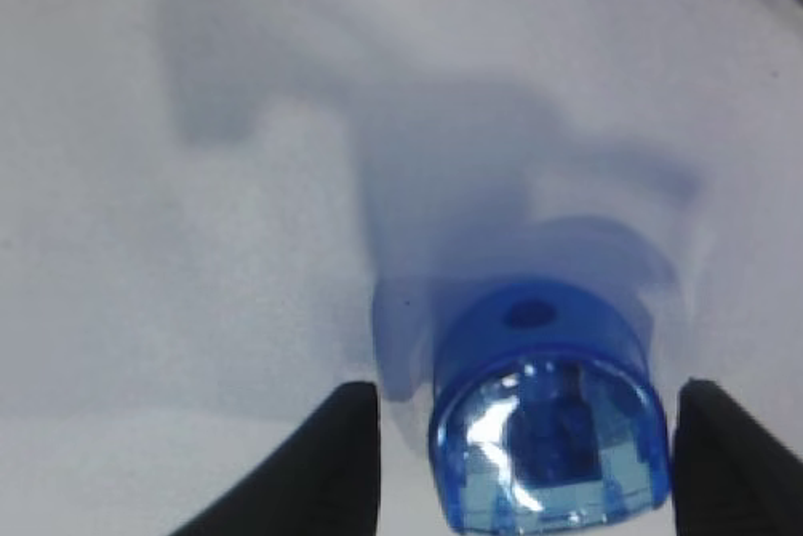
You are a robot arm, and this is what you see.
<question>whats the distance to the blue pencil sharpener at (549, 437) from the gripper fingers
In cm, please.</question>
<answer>0.7 cm</answer>
